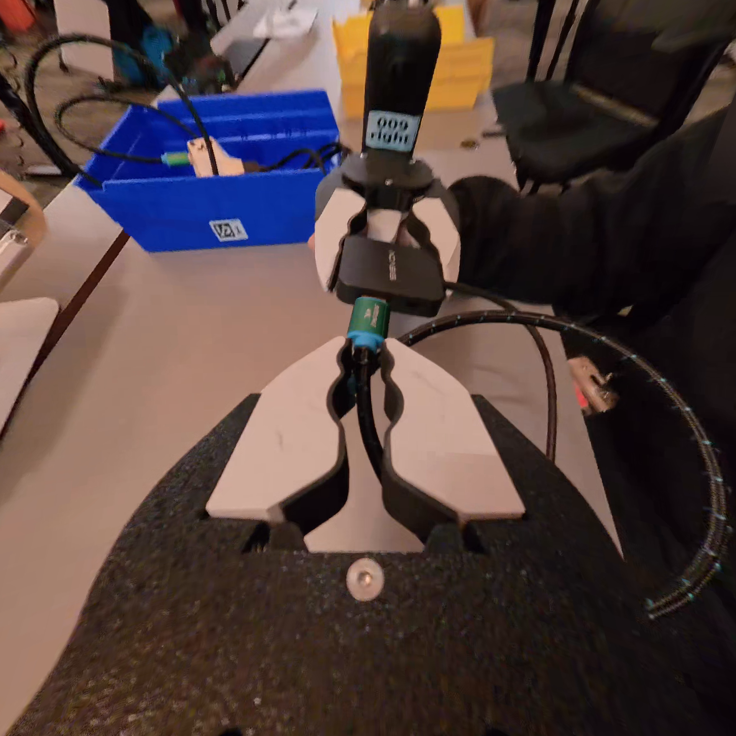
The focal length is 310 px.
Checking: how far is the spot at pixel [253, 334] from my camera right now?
36.0 centimetres.
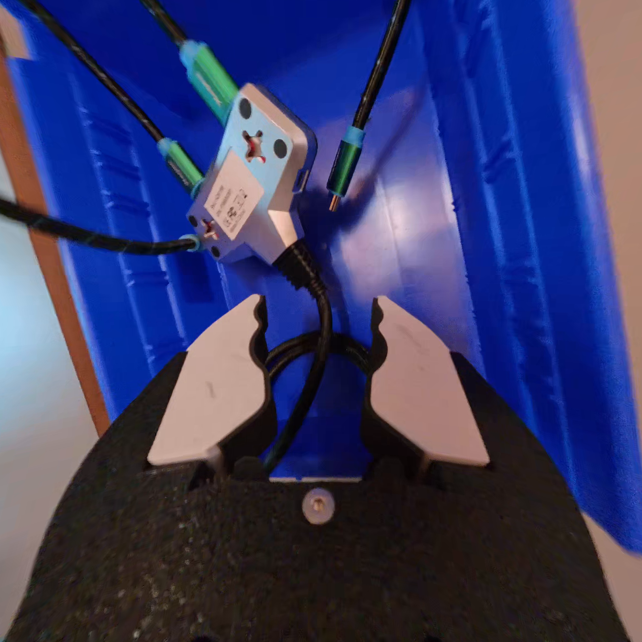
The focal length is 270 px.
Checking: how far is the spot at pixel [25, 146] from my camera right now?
26.9 centimetres.
